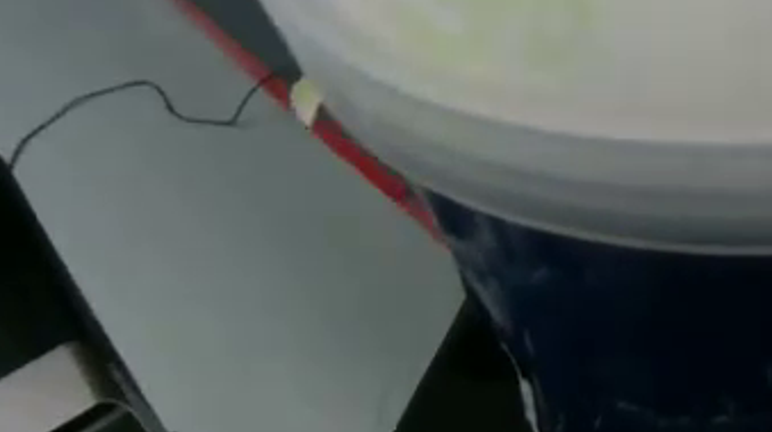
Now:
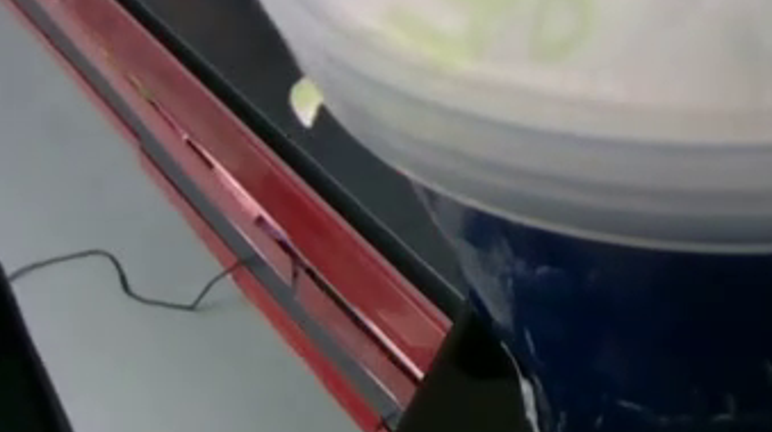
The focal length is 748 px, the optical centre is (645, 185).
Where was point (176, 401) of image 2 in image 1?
[224, 194]
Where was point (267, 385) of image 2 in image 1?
[302, 176]
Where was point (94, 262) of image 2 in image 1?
[137, 91]
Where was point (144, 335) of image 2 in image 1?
[189, 145]
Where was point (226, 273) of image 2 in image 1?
[259, 86]
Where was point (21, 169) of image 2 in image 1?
[58, 17]
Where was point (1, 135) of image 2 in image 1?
out of view
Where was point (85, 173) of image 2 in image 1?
[117, 17]
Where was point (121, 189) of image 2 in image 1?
[152, 29]
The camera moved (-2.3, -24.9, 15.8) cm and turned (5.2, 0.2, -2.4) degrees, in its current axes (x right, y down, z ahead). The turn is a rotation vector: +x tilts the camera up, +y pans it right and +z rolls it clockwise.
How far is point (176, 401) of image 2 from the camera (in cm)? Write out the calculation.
Match in image 1: (224, 194)
Lens distortion: small
With the camera's turn undone = (224, 194) rotated by (-5.2, -0.2, 2.4) degrees = (217, 244)
Disparity in y = 244 - 401 = -157 px
Pixels from centre = 244 - 185 = 59 px
Depth = (focal length * move down - pixels from centre * move ahead) / disparity = (748 * (-24.9) - 59 * 15.8) / (-157) = (-18625.2 - 932.2) / (-157) = -19557.4 / (-157) = 124.6 cm
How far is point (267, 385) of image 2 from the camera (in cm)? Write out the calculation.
Match in image 1: (302, 176)
Lens distortion: small
With the camera's turn undone = (302, 176) rotated by (-5.2, -0.2, 2.4) degrees = (297, 230)
Disparity in y = 230 - 385 = -155 px
Pixels from centre = 230 - 185 = 45 px
Depth = (focal length * move down - pixels from centre * move ahead) / disparity = (748 * (-24.9) - 45 * 15.8) / (-155) = (-18625.2 - 711) / (-155) = -19336.2 / (-155) = 124.7 cm
